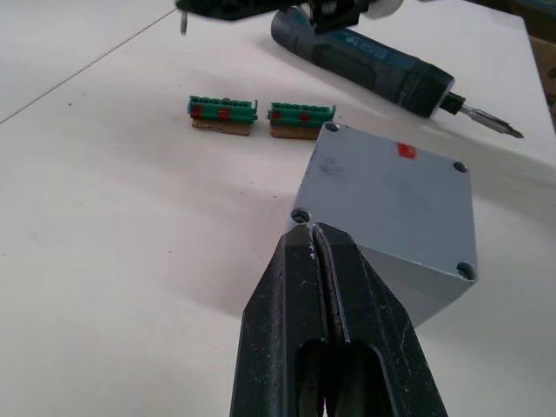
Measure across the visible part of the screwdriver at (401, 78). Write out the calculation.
Real size ≈ 24.4 cm
Endpoints: (275, 16), (521, 137)
Size in pixels = √((521 - 275)² + (137 - 16)²) = 274 px
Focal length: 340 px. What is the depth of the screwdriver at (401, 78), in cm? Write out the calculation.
Distance = focal length · real size / size in pixels = 340 · 24.4 / 274 = 30.3 cm
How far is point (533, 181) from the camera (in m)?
0.263
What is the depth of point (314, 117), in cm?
25.3
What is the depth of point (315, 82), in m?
0.313
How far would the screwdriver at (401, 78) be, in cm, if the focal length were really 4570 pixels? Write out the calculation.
Distance = focal length · real size / size in pixels = 4570 · 24.4 / 274 = 407.0 cm
